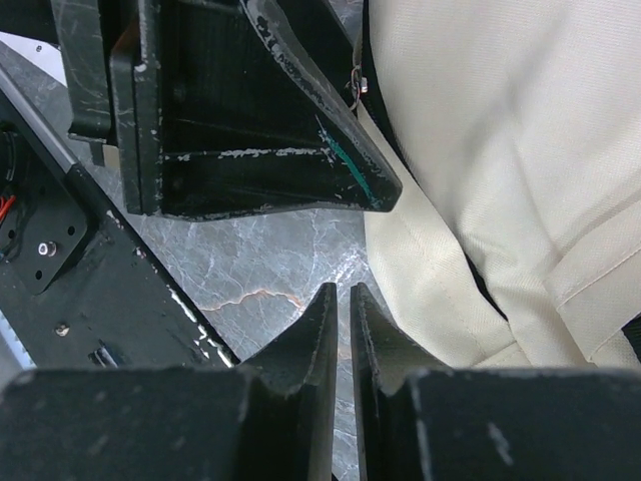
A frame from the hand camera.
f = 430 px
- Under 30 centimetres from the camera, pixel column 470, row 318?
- yes
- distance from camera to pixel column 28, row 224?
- around 30.6 centimetres
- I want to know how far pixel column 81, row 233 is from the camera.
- around 28.7 centimetres
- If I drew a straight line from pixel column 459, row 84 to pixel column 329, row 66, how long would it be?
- around 5.5 centimetres
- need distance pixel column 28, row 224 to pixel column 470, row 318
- around 29.3 centimetres
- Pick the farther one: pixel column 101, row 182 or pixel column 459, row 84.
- pixel column 101, row 182
